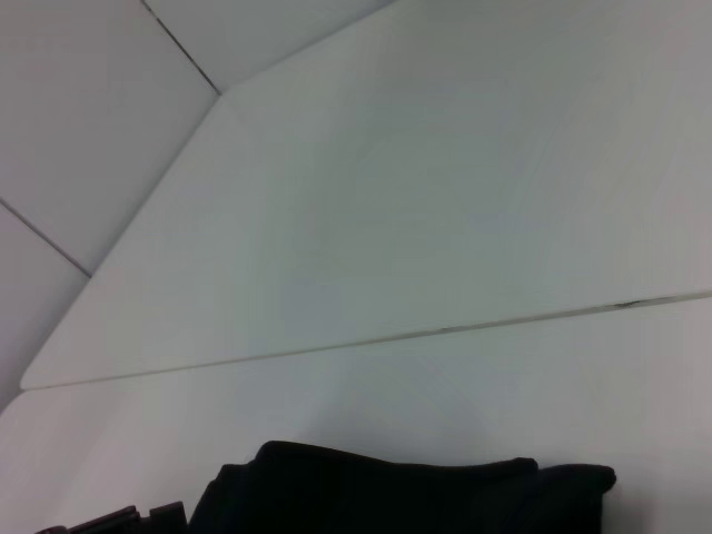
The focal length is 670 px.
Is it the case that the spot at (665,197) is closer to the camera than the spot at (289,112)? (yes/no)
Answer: yes
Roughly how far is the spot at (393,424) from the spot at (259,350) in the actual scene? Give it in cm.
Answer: 17.1
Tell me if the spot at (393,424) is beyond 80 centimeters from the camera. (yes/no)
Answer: no
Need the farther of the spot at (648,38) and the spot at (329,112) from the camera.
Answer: spot at (329,112)
